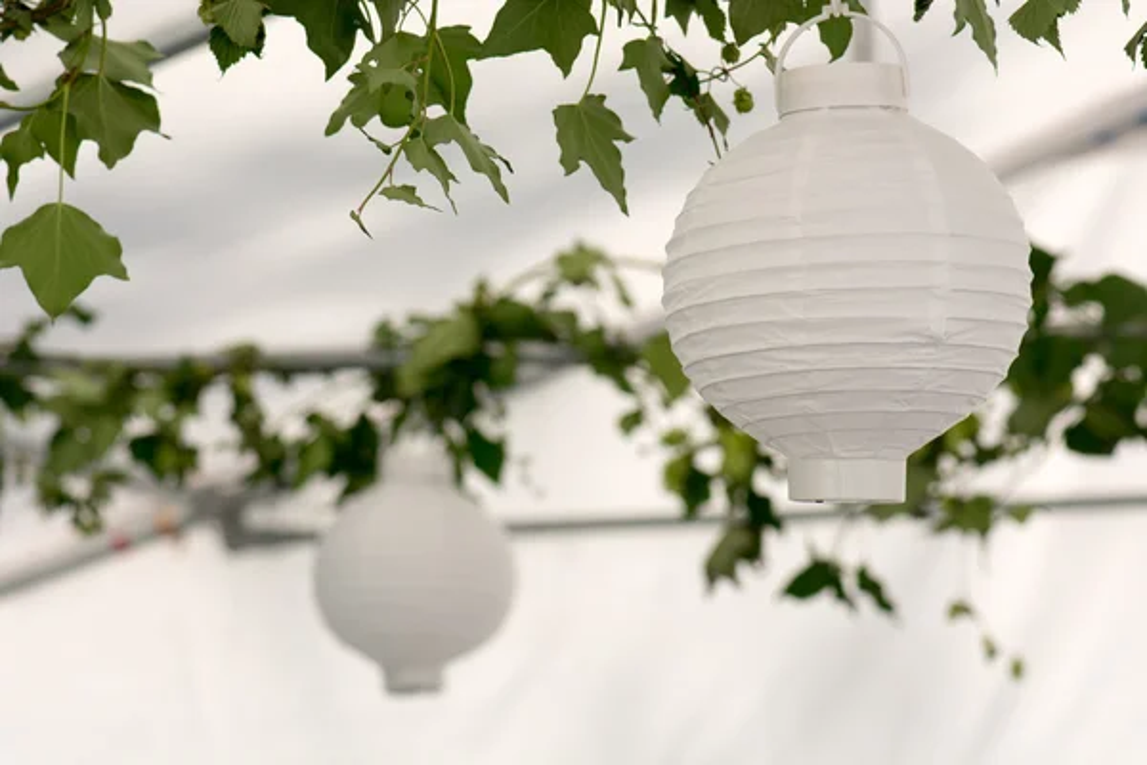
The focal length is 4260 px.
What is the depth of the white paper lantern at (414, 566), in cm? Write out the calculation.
Endpoints: (349, 499), (483, 643)
Actual span: about 18.7 cm
Span in pixels = sqrt((483 - 349)^2 + (643 - 499)^2) = 197 px
Distance from the camera = focal length * actual span / span in pixels = 4260 * 18.7 / 197 = 404.4 cm
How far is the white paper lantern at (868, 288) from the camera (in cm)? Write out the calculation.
Endpoints: (822, 13), (901, 501)
Actual span: about 28.4 cm
Span in pixels = sqrt((901 - 822)^2 + (501 - 13)^2) = 494 px
Distance from the camera = focal length * actual span / span in pixels = 4260 * 28.4 / 494 = 244.9 cm
